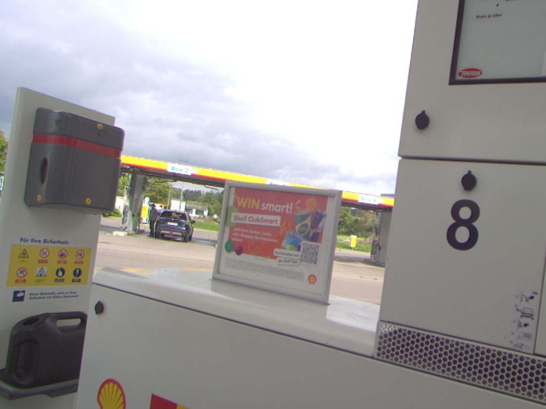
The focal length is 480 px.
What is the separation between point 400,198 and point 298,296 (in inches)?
753

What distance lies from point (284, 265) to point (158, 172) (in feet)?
38.1

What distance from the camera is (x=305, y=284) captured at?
1508 centimetres

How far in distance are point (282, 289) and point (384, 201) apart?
44.6ft

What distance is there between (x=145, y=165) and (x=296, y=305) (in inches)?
611

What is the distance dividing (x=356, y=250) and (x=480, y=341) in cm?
3558

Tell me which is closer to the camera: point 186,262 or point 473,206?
point 186,262

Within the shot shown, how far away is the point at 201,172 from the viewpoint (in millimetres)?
24660

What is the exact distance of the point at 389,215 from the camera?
28294mm

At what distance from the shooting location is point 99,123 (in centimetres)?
235

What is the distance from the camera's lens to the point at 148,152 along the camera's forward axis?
7.12 feet

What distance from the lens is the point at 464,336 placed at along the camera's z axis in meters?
8.69

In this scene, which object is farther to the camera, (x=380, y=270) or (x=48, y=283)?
(x=380, y=270)

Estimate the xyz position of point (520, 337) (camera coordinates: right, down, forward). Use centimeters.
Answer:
(518, 268, 940)

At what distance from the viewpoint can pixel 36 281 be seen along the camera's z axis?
8.79m

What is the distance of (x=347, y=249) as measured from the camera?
4359 cm

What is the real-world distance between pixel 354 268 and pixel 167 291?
14308 mm

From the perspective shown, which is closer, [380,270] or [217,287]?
[217,287]

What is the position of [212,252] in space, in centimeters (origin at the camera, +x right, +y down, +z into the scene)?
(-260, 210, 2194)

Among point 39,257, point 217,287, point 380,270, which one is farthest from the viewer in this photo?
point 380,270

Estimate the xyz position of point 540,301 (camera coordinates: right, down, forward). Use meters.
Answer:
(11.02, 3.85, 18.49)

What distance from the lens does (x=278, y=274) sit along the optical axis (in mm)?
16805

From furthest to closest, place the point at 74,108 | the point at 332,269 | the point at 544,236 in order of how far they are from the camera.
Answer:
the point at 544,236 > the point at 332,269 > the point at 74,108
